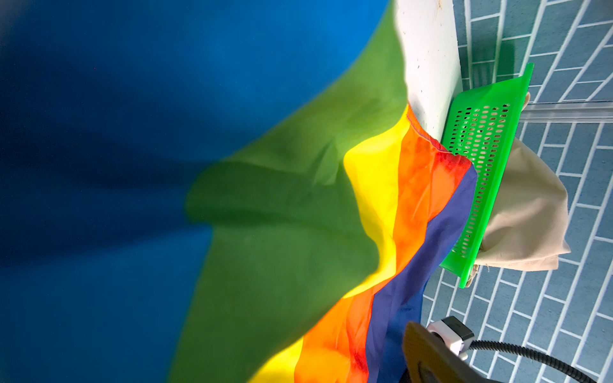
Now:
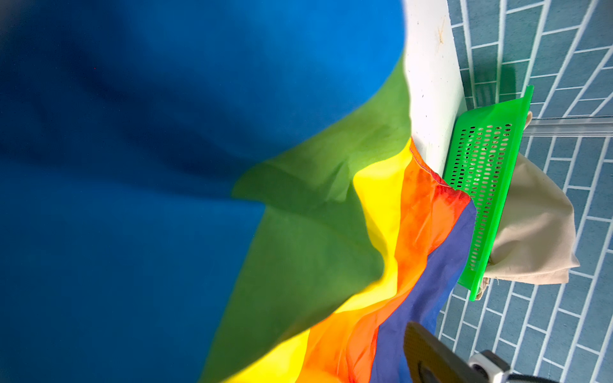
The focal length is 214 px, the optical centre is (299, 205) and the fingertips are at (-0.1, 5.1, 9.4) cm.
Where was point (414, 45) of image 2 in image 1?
[411, 4]
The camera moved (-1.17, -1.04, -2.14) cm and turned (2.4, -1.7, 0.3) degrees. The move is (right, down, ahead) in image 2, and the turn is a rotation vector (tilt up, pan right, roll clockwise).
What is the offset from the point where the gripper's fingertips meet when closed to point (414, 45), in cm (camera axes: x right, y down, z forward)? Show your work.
Match in image 1: (411, 4)
Lens distortion: small
Without the rotation = (411, 4) rotated by (-2.4, 1.7, -0.3) degrees = (414, 17)
Shift in y = 17 - 45 = -28 px
Pixels from centre = 17 - 205 = -188 px
Depth = (focal length · move down - pixels from centre · move ahead) / shift = (214 · (-1.04) - (-188) · (-2.14)) / (-28) = (-222.56 - 402.32) / (-28) = -624.88 / (-28) = 22.3 cm
Right of the camera ≈ 12.1 cm
Down from the camera ≈ -15.6 cm
From the fingertips = (right, down, depth) - fingertips = (12.1, -15.6, 22.3) - (-0.1, 5.1, 9.4) = (12.2, -20.7, 12.9) cm
If I closed now, would that point be between the fingertips? no
